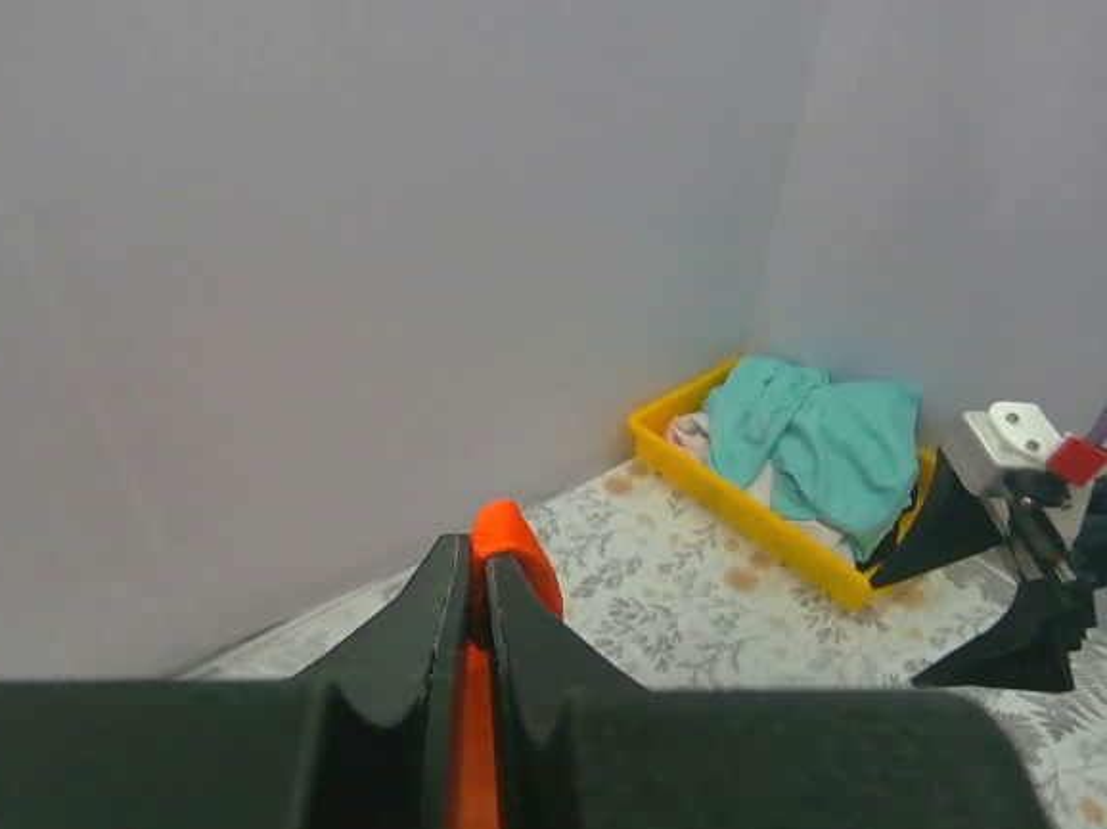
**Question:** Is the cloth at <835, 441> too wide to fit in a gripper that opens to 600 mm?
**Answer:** No

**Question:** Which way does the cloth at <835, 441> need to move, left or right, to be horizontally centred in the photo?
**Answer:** left

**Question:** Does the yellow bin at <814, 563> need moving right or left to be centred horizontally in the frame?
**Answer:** left

